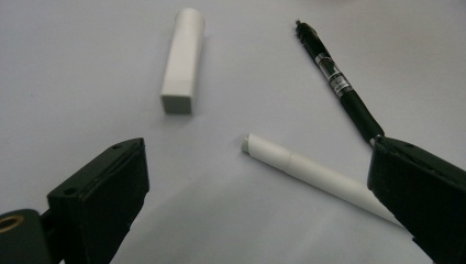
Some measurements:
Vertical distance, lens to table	12.6 cm
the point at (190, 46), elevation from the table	2.1 cm
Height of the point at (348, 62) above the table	0.0 cm
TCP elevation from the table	3.1 cm
